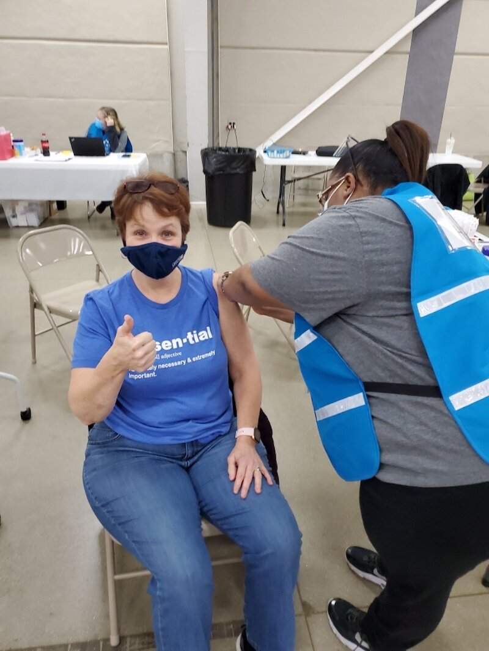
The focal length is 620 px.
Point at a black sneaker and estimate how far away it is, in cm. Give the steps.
Pixel: (365, 564)
Edges: (348, 548), (384, 584)
Size in pixels = sqrt((384 - 348)^2 + (584 - 548)^2) = 51 px
Real size ≈ 17.4 cm
Depth = focal length * real size / size in pixels = 620 * 17.4 / 51 = 211.5 cm
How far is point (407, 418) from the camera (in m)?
1.65
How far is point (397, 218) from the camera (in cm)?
162.5
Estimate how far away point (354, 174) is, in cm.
177.7
